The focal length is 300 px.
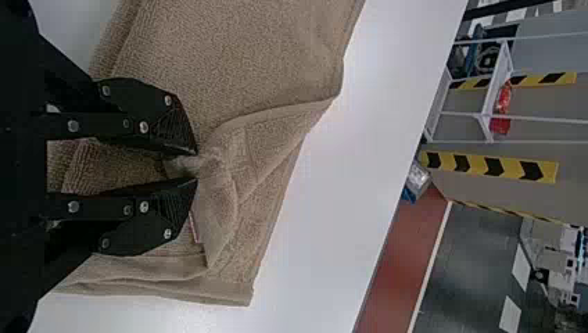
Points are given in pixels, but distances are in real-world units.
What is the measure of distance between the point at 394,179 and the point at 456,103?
6.924ft

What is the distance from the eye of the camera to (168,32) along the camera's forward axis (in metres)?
0.199

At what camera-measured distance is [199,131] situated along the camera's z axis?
0.725 feet

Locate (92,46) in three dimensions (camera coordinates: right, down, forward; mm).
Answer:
(-129, -74, 187)

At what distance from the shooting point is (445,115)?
2176 mm

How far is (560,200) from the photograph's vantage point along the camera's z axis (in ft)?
6.062

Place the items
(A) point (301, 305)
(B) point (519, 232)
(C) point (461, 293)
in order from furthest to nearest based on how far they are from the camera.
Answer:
(B) point (519, 232) > (C) point (461, 293) > (A) point (301, 305)

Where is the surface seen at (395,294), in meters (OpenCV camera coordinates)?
(0.762, 1.015, 2.343)

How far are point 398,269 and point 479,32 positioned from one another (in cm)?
199.6

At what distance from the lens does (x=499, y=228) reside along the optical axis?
14.231 feet

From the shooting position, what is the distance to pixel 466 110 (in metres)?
2.121

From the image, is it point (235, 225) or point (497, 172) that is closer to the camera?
point (235, 225)

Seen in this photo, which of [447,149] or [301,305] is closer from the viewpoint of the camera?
[301,305]

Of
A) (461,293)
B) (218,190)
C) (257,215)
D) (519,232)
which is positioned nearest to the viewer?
(218,190)

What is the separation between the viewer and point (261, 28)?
242mm

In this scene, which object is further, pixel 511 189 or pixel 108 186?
pixel 511 189

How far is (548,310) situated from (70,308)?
12965mm

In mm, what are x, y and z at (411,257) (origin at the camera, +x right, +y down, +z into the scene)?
(916, 750, 2439)

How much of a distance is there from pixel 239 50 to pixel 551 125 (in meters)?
2.160

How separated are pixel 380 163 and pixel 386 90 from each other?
0.094 m

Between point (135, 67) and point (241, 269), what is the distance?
6.77 inches

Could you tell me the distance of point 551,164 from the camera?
5.454 feet

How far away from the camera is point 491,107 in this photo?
1.725 metres
